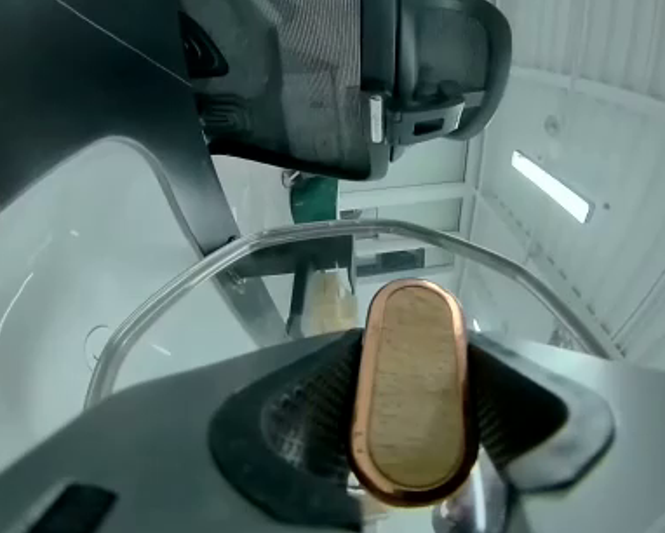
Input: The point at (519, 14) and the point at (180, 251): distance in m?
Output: Around 3.62 metres, point to point.
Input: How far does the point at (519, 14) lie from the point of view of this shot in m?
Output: Depth: 1.52 metres.
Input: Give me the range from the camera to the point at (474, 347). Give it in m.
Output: Its depth is about 0.08 metres.
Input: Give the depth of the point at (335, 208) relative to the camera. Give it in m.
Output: It's about 3.21 metres away.
